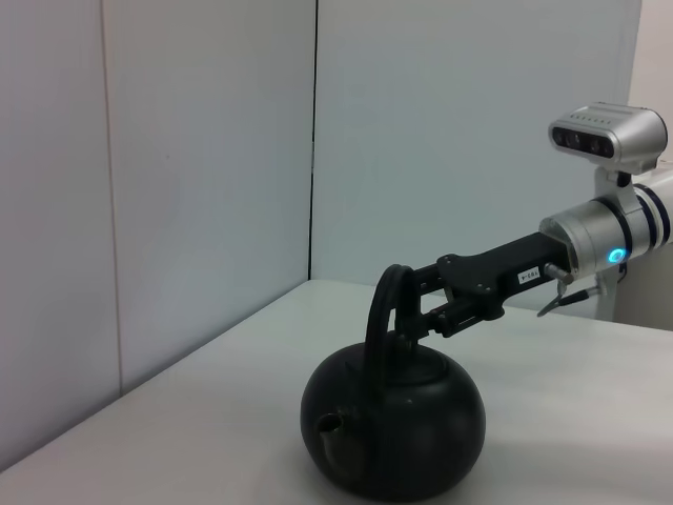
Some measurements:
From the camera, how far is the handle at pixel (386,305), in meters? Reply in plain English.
Relative to the camera, the handle at pixel (386,305) sits at a depth of 0.426 m.

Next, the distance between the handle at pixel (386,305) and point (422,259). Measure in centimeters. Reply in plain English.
The distance from the handle at pixel (386,305) to point (422,259) is 47.9 cm.

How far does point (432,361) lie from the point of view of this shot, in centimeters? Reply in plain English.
The camera is separated from point (432,361) by 46.4 cm.

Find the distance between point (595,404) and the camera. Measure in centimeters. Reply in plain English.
The range from the camera to point (595,404) is 59.4 cm.

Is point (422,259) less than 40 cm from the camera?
no

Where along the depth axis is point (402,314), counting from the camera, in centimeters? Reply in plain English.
Point (402,314) sits 48.1 cm from the camera.

